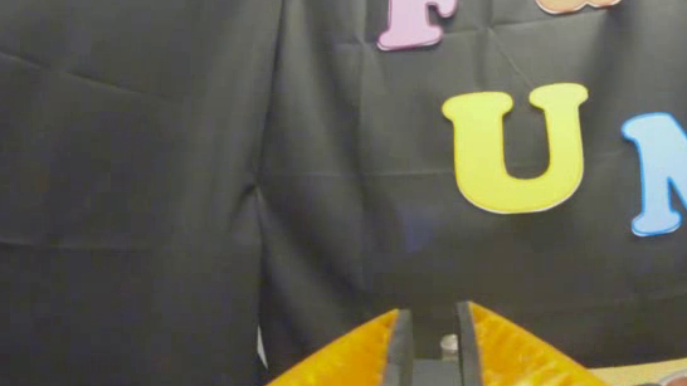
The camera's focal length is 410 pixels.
What's the spatial distance between the surface at (520, 76) and the surface at (657, 98)?
1. 13.4 in
2. 21.8 in
=> 1
distance camera the surface at (632, 55)
1. 42.5 in
2. 27.6 in
=> 2
What's the camera depth reading for the surface at (498, 78)?
1. 21.2 in
2. 8.2 in
3. 13.2 in
4. 34.0 in
=> 4
Next: the surface at (657, 98) or the surface at (218, 186), which is closer to the camera?
1. the surface at (657, 98)
2. the surface at (218, 186)
=> 1
Find the depth of the surface at (498, 220).
1. 60.0 in
2. 33.5 in
=> 2
How far does the camera sit from the surface at (537, 38)?
1. 16.7 in
2. 32.1 in
3. 62.0 in
=> 2
